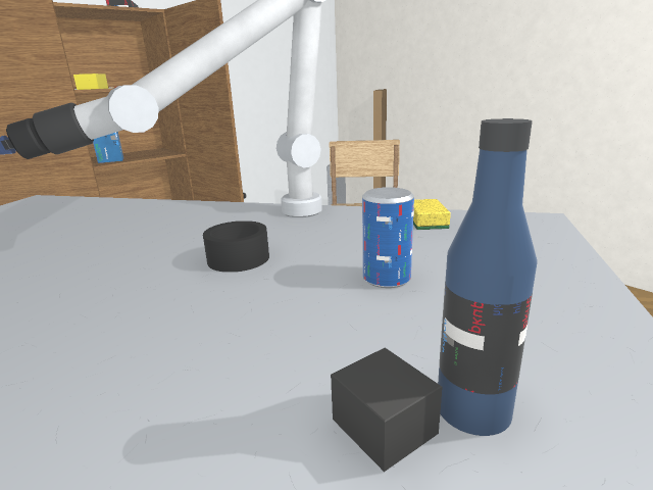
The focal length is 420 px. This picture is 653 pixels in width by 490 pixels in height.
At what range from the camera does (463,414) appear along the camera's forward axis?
1.055 feet

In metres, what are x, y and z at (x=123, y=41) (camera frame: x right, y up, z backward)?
(-0.934, 0.939, -1.931)

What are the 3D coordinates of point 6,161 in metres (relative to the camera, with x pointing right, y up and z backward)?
(-1.136, 0.295, -1.487)

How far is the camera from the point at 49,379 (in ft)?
1.334

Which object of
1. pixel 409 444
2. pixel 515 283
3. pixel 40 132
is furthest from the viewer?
pixel 40 132

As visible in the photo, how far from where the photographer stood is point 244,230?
68.8cm

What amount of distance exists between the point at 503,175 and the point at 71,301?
547mm

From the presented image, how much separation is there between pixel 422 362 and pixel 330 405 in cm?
10.6

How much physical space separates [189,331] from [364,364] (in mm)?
235

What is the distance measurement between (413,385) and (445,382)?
0.114 feet

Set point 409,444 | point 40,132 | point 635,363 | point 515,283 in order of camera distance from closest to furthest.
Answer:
point 515,283 → point 409,444 → point 635,363 → point 40,132

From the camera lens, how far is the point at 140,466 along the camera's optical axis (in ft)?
1.015

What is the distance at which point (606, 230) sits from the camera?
2480 mm

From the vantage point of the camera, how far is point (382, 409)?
0.288m

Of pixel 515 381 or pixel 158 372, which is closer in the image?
pixel 515 381

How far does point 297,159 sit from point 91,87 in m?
1.324

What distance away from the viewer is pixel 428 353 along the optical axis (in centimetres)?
42.1

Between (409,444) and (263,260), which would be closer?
(409,444)

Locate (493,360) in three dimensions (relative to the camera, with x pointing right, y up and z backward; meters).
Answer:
(0.118, -0.082, -0.297)

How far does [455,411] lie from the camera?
326 millimetres

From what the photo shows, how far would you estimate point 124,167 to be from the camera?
2.074 meters

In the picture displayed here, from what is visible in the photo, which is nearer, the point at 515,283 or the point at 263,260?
the point at 515,283

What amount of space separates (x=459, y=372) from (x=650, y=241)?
2.639 metres
